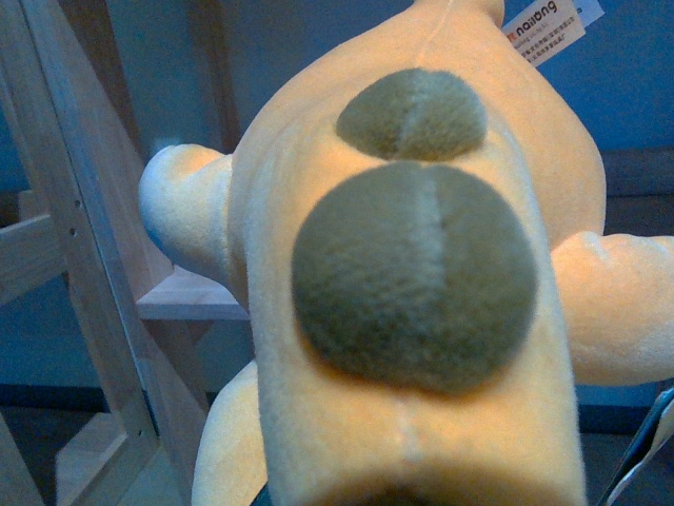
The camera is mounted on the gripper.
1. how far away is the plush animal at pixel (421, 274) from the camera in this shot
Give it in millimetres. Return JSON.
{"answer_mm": 48}
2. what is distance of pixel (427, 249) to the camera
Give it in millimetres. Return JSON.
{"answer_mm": 49}
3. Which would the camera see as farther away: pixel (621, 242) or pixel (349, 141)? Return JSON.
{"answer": "pixel (621, 242)"}
